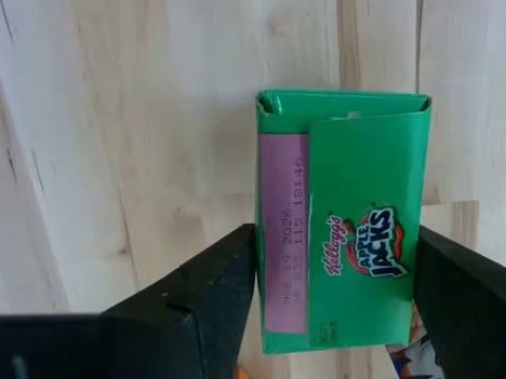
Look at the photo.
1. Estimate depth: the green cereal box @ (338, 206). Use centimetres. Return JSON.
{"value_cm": 8.8}
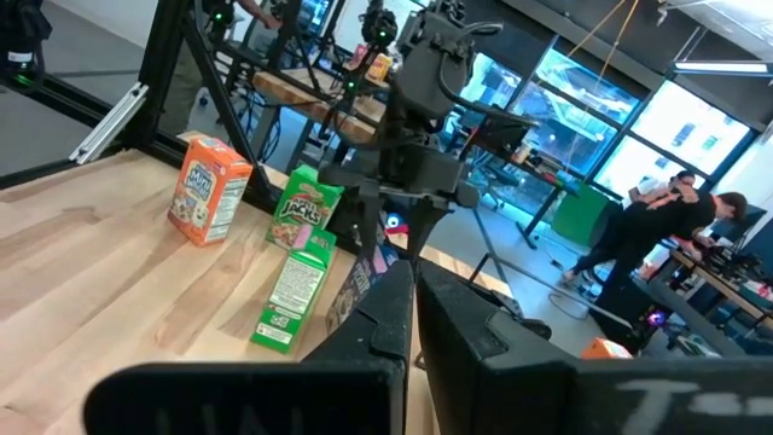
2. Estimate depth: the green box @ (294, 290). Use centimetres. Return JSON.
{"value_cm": 39.1}
